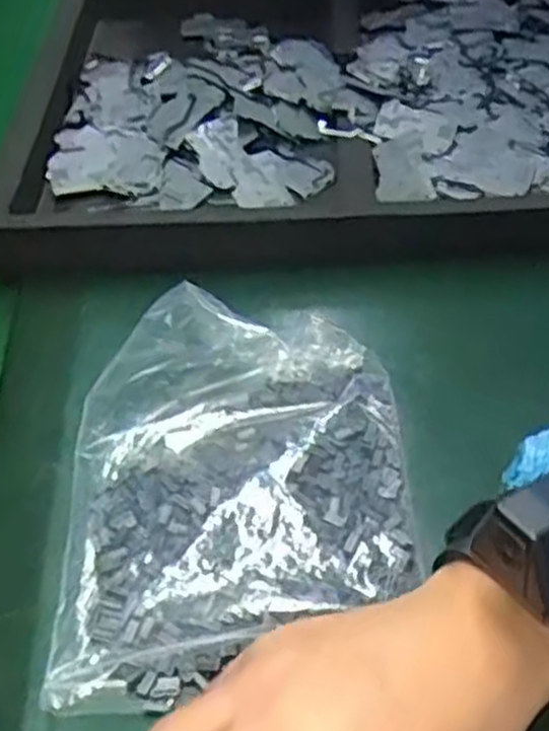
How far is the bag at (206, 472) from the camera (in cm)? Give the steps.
Opposite edges: (184, 280), (184, 700)
Physical size ≈ 19.0 cm
Apparent size = 700 − 280 = 420 px
Focal length ≈ 810 px
Depth = focal length × physical size ÷ apparent size = 810 × 19.0 ÷ 420 = 36.6 cm
